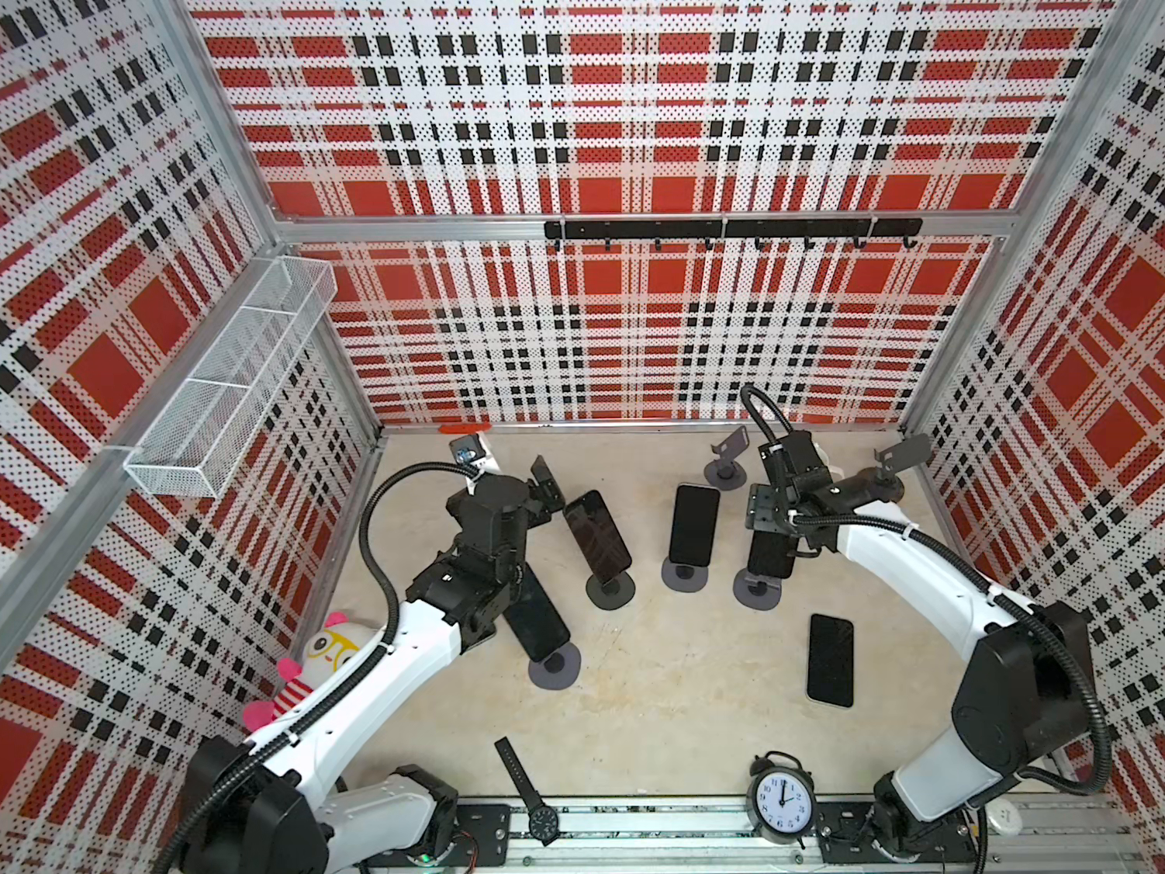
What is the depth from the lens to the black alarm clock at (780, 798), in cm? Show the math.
Real size ≈ 9.2 cm
Edge pixels: (746, 791), (814, 804)
Apparent size = √((814 - 746)² + (804 - 791)²) = 69 px
Focal length ≈ 570 px
Depth = focal length × real size / apparent size = 570 × 9.2 / 69 = 76.0 cm
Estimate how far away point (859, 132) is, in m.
0.823
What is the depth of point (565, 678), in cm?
89.4
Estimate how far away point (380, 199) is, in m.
0.888
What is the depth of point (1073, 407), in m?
0.831
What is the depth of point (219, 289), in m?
0.811
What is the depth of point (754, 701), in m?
0.872
